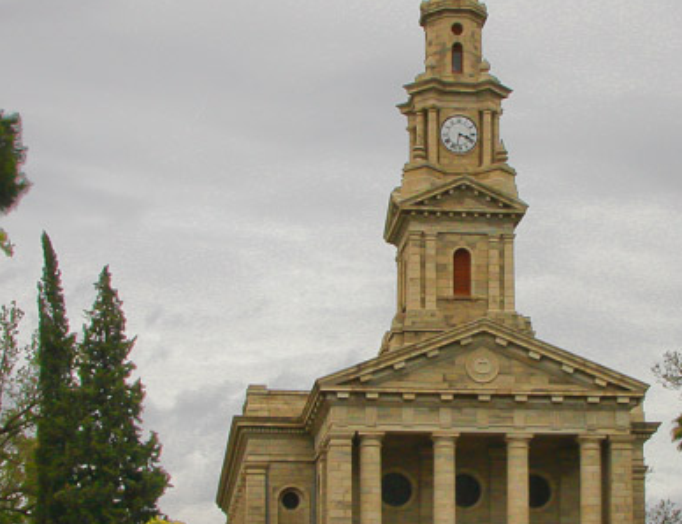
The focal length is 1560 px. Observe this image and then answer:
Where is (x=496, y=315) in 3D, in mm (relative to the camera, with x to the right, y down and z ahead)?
(6106, 2103, 61058)

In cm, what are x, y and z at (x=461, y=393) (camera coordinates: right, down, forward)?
(420, 456, 5435)

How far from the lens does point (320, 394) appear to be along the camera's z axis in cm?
5468

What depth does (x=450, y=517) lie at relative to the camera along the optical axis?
2117 inches

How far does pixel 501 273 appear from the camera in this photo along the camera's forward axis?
61649mm

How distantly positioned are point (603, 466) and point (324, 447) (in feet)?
33.7

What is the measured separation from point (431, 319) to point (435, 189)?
5.11m

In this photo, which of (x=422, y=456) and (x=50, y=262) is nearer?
(x=422, y=456)

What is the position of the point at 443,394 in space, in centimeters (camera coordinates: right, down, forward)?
(359, 462, 5432)

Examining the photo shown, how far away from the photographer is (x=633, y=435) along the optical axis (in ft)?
199

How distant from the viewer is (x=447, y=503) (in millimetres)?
53867

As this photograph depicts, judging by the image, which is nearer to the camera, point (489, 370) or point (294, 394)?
point (489, 370)

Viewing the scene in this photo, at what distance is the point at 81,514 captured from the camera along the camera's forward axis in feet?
212

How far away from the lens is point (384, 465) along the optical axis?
192 feet

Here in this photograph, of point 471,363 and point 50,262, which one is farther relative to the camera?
point 50,262

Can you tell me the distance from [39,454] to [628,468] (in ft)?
79.2

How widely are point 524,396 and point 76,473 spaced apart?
21112 millimetres

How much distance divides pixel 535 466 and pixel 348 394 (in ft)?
31.2

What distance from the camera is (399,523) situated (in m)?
58.2

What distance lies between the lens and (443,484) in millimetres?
53924

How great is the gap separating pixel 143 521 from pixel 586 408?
21.7 m
